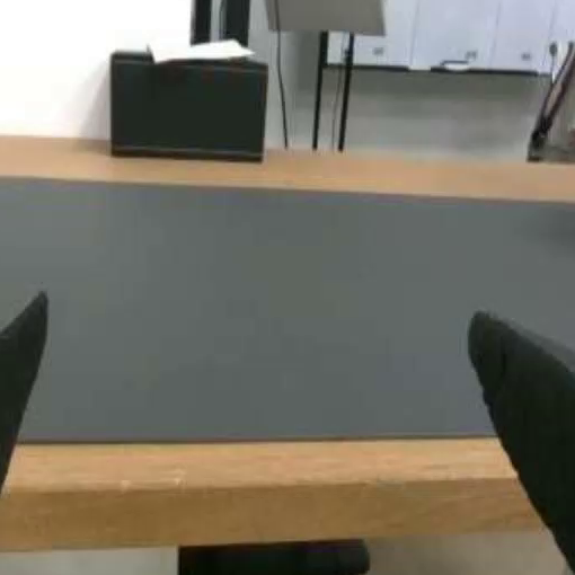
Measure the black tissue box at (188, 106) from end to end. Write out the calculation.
True span ≈ 19.6 cm
Edges: (110, 103), (266, 109)
Span in the image = √((266 - 110)² + (109 - 103)²) = 156 px
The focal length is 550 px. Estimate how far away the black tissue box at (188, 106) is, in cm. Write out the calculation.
Depth = focal length · true span / span in the image = 550 · 19.6 / 156 = 69.1 cm
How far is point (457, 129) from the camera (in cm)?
310.1
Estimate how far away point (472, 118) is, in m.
3.093
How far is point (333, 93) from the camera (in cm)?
291.8
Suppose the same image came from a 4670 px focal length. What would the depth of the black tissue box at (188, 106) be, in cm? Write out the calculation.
Depth = focal length · true span / span in the image = 4670 · 19.6 / 156 = 586.7 cm
